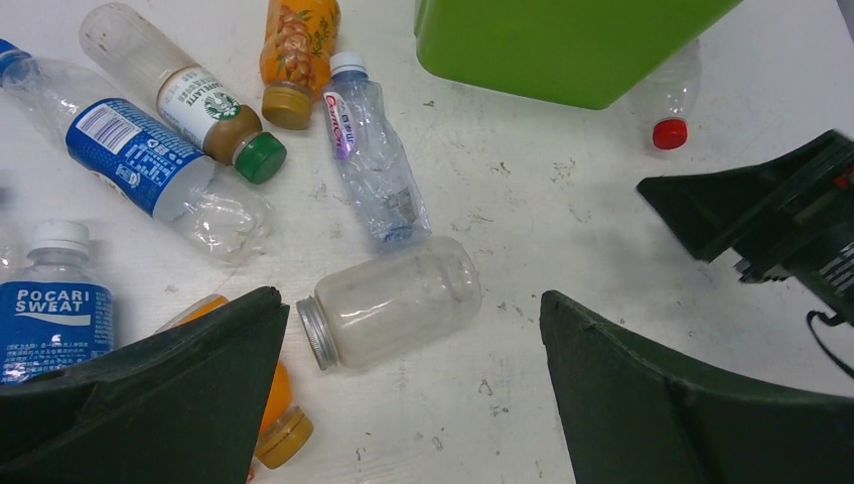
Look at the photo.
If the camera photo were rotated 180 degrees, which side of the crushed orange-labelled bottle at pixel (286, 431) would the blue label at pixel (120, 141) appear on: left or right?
right
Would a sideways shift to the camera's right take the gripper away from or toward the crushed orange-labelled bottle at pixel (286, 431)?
away from
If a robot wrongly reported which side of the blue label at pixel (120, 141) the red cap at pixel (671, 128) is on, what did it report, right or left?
left
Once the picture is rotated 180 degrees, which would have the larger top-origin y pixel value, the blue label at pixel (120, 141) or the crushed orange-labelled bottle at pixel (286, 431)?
the blue label
